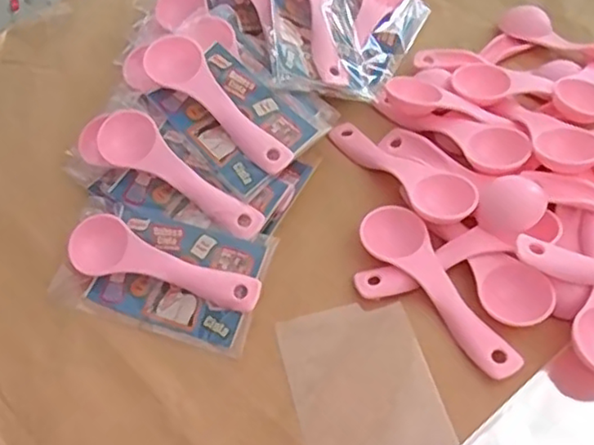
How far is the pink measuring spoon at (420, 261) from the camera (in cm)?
33.7
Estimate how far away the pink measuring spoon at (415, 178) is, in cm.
37.8
